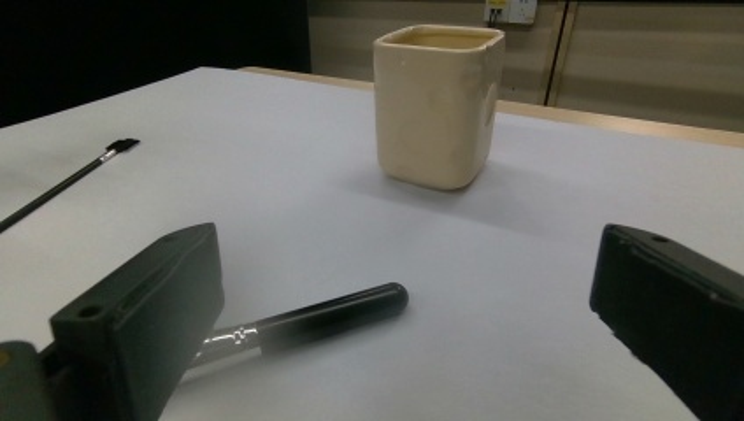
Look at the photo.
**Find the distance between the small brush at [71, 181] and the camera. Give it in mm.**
roughly 345 mm

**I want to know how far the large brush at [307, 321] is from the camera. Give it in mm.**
roughly 188 mm

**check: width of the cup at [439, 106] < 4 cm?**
nope

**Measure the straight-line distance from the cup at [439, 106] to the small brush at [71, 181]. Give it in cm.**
roughly 33.4 cm

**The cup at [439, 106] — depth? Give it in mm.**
roughly 260 mm

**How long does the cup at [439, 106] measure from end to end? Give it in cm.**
roughly 13.5 cm

